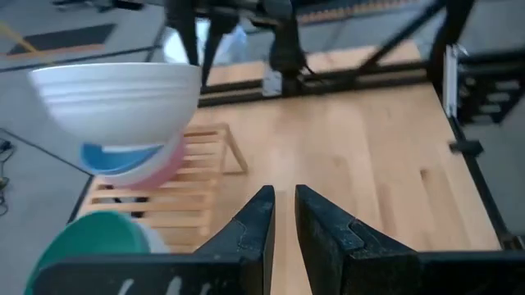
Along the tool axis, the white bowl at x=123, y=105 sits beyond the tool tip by 10.6cm.
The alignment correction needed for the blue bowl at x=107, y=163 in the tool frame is 25.6cm left and 10.4cm down.
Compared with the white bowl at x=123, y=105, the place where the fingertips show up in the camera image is lower.
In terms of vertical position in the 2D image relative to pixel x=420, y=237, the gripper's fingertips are further up.
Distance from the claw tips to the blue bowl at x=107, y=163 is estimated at 39.4cm.
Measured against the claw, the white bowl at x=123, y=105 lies left.
